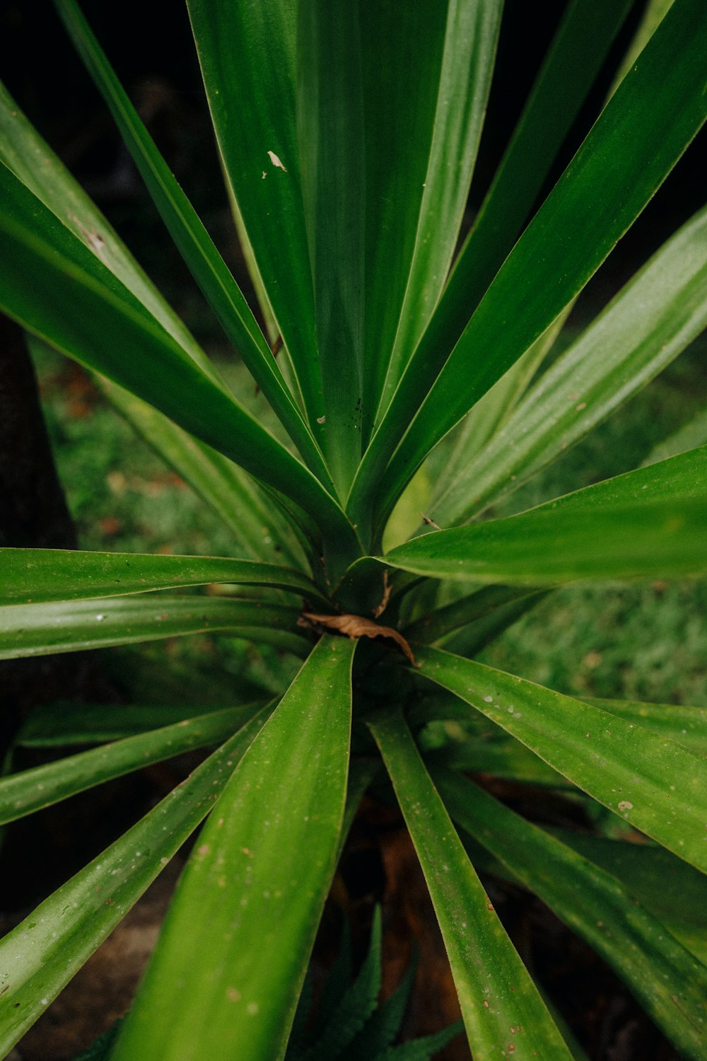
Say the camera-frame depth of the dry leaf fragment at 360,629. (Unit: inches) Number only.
22.9

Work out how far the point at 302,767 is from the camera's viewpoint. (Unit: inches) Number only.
18.7

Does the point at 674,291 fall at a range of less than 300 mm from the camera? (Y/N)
N.

